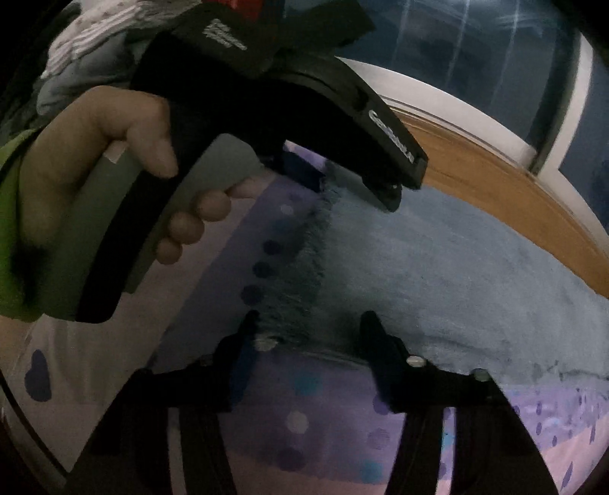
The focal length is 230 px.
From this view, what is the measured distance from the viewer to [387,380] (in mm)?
81

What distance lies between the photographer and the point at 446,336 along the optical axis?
12.2cm

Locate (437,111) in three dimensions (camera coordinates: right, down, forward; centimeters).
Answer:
(23.3, -25.7, 31.5)

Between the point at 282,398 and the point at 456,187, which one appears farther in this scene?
the point at 456,187

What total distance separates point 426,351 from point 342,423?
6.3cm

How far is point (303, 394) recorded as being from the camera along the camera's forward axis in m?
0.100

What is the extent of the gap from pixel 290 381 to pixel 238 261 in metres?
0.082

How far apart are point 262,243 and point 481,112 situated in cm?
45.0

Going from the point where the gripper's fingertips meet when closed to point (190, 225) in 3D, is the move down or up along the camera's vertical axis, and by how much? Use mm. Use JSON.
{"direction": "up", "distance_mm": 51}

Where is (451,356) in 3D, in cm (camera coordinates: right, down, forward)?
(8.8, 6.3, 11.4)

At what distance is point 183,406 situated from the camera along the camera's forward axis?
0.054m

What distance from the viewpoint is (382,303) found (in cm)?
13.5

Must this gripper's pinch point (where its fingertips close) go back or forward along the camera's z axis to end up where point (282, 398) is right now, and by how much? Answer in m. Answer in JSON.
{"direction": "back", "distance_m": 0.031}

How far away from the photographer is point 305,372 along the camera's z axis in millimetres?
106

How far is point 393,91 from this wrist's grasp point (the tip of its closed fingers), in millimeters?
399

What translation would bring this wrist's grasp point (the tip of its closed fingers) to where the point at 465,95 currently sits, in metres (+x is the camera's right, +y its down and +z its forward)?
(0.281, -0.319, 0.143)

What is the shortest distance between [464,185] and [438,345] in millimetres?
309

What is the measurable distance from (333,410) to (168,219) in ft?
0.414

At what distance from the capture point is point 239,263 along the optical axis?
147 millimetres

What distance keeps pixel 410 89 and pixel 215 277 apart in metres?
0.418

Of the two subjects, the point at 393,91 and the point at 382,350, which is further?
the point at 393,91

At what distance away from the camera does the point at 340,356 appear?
0.110 m

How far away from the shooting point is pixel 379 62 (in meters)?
0.284

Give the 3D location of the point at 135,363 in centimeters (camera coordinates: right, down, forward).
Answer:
(-11.2, 7.1, 10.8)
